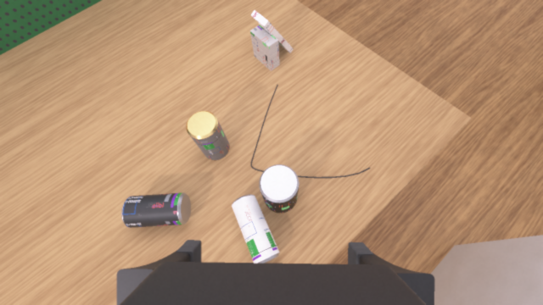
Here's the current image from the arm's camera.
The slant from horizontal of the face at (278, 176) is 0°.
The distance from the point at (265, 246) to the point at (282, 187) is 11.8cm.
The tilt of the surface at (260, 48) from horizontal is 90°.
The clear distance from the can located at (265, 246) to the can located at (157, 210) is 9.6cm.
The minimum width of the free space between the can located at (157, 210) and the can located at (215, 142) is 9.7cm.
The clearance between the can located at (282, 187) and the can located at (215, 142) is 12.8cm.
